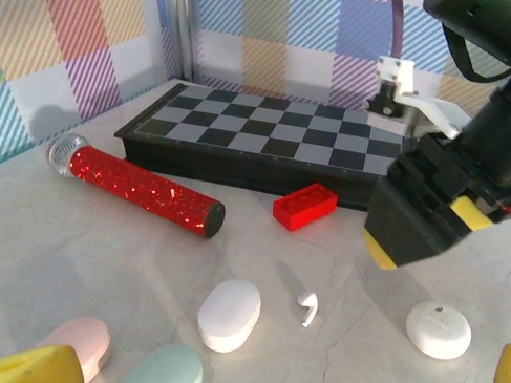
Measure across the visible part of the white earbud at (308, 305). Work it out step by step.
Real size ≈ 2.3 cm
Edges: (306, 293), (311, 321)
Size in the image = sqrt((311 - 306)^2 + (321 - 293)^2) = 28 px
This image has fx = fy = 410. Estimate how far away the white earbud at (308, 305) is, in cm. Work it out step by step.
Distance from the camera = focal length * real size / size in the image = 410 * 2.3 / 28 = 33.7 cm
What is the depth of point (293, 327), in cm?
33.7
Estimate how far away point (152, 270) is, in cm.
37.9
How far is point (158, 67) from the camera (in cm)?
76.1
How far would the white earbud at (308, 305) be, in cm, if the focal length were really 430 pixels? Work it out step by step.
Distance from the camera = focal length * real size / size in the image = 430 * 2.3 / 28 = 35.3 cm
